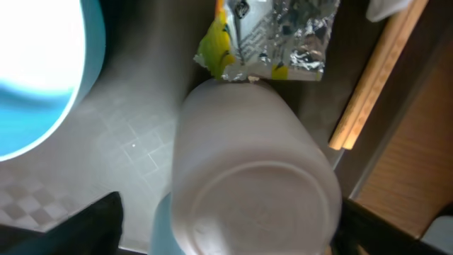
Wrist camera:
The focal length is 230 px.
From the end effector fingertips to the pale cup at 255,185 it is 34 mm.
